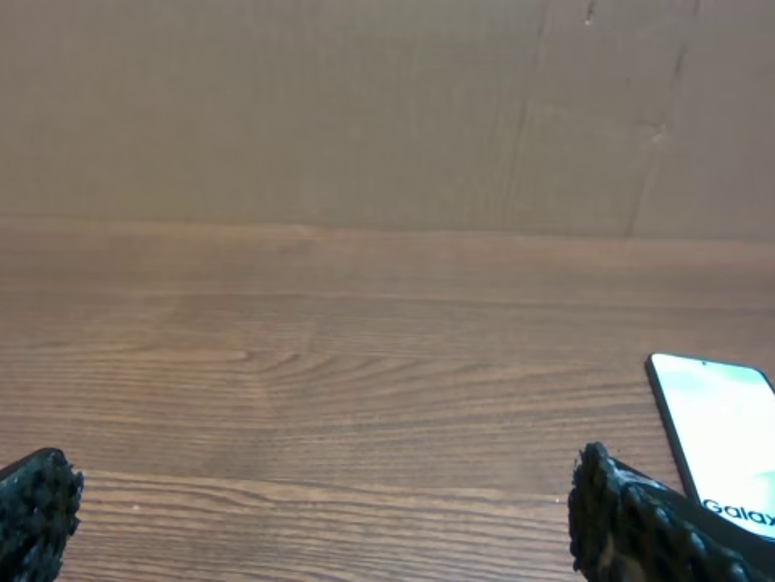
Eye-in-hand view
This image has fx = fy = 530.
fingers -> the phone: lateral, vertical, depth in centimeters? 24.2 cm to the right; 15.2 cm down; 14.9 cm forward
